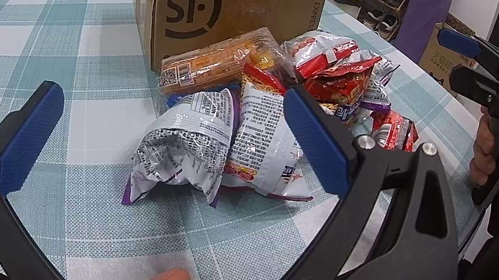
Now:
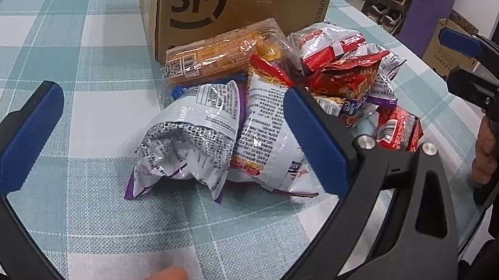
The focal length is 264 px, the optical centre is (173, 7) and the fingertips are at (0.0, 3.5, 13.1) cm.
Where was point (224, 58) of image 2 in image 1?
[218, 67]
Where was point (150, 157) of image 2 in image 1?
[146, 163]
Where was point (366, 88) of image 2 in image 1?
[358, 94]
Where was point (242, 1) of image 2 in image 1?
[235, 11]
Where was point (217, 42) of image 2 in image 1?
[211, 51]
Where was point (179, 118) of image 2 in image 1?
[174, 125]
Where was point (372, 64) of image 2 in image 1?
[364, 70]
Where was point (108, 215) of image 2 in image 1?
[105, 220]
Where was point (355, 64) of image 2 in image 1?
[348, 71]
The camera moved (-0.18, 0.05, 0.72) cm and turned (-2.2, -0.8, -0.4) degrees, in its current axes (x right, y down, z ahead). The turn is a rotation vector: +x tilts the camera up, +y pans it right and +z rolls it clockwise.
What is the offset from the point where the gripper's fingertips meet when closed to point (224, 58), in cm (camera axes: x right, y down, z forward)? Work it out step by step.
In image 1: (218, 67)
Lens distortion: small
Without the rotation = (218, 67) rotated by (2.2, 0.8, 0.4) degrees = (221, 57)
Shift in x = 221 − 224 = -3 px, too small to triangulate
Estimated depth ≈ 27.0 cm
Right of the camera = (x − centre x) × depth / focal length = (224 − 173) × 27.0 / 264 = 5.2 cm
Down from the camera = (y − centre y) × depth / focal length = (58 − 7) × 27.0 / 264 = 5.2 cm
Offset = (right, down, depth) − fingertips = (5.2, 5.2, 27.0) − (0.0, 3.5, 13.1) = (5.2, 1.7, 13.9) cm
If I closed now, would that point be between the fingertips? no
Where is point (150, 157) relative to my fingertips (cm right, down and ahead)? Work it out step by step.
In image 1: (146, 163)
Lens distortion: too large to triangulate
Estimated depth ≈ 17.6 cm
Right of the camera ≈ -1.8 cm
Down from the camera ≈ 11.4 cm
Offset = (right, down, depth) − fingertips = (-1.8, 11.4, 17.6) − (0.0, 3.5, 13.1) = (-1.8, 7.9, 4.5) cm
If I closed now, would that point be between the fingertips? no
